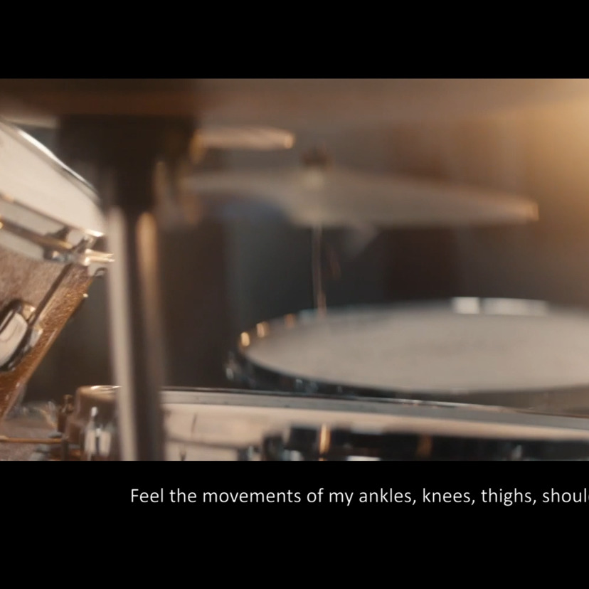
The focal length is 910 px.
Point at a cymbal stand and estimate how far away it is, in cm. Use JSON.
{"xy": [134, 257], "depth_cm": 55.2}
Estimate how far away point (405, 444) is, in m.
0.535
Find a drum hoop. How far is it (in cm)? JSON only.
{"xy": [410, 403], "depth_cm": 54.3}
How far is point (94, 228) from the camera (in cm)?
54.8
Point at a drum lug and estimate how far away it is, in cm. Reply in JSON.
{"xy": [11, 338], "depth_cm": 55.8}
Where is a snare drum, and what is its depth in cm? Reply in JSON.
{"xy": [370, 432], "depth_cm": 53.2}
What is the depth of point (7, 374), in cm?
57.0
